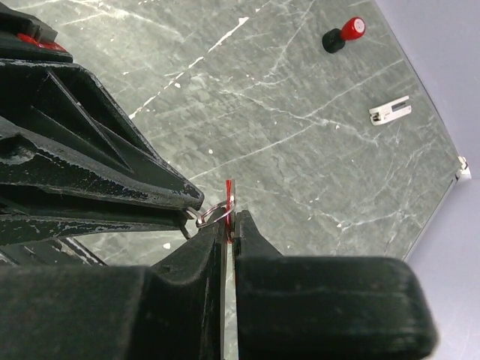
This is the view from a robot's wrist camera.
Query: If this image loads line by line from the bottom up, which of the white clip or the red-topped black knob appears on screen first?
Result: the white clip
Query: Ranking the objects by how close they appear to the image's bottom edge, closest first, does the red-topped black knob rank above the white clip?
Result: no
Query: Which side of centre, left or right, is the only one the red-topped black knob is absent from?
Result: left
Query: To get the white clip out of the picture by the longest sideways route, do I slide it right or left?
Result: left
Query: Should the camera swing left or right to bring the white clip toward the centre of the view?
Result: right
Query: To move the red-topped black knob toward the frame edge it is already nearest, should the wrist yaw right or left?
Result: left
